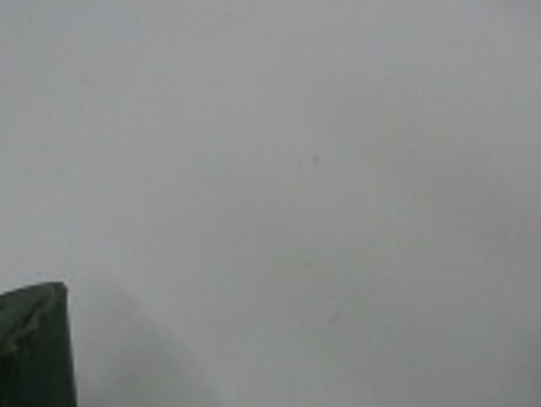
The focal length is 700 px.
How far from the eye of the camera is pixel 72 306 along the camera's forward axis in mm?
114

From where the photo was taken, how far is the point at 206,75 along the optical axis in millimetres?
140

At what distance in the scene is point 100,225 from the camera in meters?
0.122

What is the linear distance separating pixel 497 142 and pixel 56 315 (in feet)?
0.285

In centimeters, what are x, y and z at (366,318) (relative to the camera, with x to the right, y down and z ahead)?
(1.6, 1.9, 11.2)

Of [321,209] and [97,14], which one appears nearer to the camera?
[321,209]

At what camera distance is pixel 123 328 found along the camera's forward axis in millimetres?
111

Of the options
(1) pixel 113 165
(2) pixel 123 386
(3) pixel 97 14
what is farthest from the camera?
(3) pixel 97 14

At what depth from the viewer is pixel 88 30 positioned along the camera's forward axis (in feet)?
0.485

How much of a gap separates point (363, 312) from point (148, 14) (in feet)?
0.260

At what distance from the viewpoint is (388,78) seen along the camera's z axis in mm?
139

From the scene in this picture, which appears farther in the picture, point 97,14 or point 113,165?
point 97,14

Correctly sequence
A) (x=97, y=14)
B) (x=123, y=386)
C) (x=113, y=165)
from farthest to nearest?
(x=97, y=14), (x=113, y=165), (x=123, y=386)

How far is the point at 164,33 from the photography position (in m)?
0.147

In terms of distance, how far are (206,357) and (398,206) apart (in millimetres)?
43

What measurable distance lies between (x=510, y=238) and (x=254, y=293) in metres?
0.045

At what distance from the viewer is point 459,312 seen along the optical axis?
0.112 meters

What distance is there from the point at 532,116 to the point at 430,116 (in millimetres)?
20

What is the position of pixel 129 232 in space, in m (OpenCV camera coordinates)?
(-0.024, 0.005, 0.121)

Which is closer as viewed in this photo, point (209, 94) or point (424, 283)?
point (424, 283)

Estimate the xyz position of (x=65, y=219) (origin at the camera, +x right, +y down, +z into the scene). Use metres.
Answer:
(-0.036, 0.003, 0.123)

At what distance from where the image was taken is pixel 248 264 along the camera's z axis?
117 mm

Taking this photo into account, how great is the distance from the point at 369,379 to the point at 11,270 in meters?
0.062
